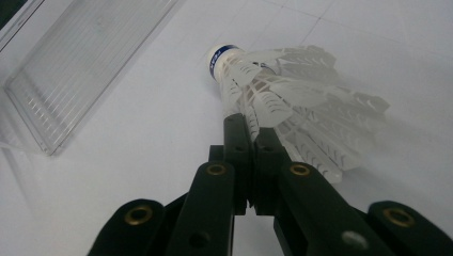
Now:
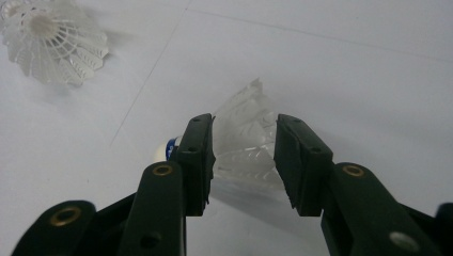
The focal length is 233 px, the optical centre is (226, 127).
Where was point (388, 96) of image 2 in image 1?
out of view
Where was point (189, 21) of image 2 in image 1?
out of view
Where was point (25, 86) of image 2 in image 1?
hidden
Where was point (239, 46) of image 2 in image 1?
out of view
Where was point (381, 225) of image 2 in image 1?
on the gripper
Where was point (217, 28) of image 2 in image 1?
out of view
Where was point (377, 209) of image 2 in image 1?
on the gripper
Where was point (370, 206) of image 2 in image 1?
on the gripper
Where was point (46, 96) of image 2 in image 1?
hidden
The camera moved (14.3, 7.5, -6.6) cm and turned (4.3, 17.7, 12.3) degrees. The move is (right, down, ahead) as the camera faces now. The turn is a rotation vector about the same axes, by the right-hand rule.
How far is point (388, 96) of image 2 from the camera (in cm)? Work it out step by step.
Match in image 1: out of view, so can't triangulate
Depth by eye ≈ 15.6 cm
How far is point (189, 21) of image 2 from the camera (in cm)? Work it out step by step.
Match in image 1: out of view, so can't triangulate
Depth by eye ≈ 20.3 cm
